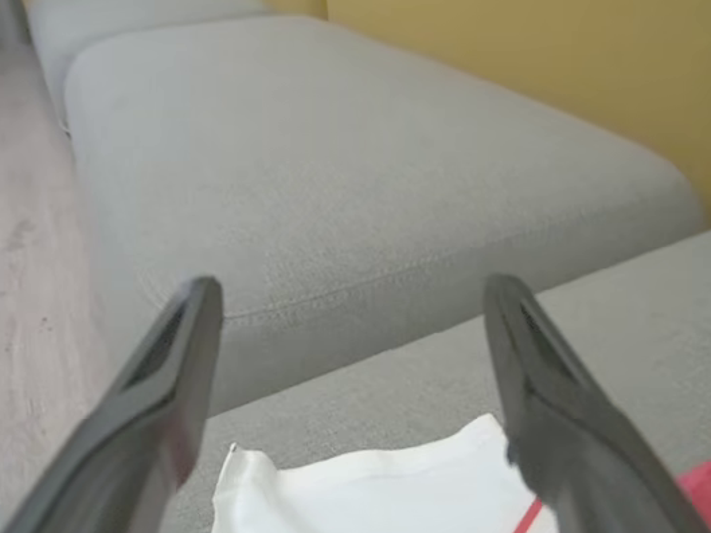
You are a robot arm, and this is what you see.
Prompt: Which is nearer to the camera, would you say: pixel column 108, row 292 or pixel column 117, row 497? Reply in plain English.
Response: Pixel column 117, row 497, I think.

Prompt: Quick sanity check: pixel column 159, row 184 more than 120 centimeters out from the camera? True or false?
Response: false

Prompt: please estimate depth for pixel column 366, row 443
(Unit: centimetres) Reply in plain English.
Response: 31.0 centimeters, roughly.

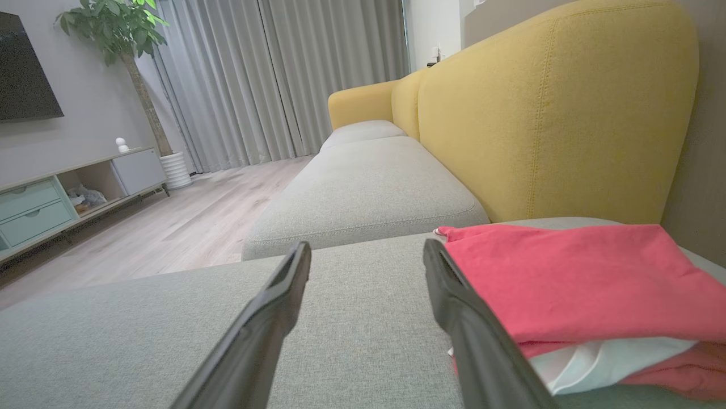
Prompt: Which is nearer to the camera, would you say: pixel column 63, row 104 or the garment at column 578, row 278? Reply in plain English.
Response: The garment at column 578, row 278, I think.

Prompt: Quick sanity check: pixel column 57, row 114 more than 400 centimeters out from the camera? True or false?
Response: false

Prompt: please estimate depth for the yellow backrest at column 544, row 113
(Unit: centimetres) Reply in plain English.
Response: 46.5 centimeters, roughly.

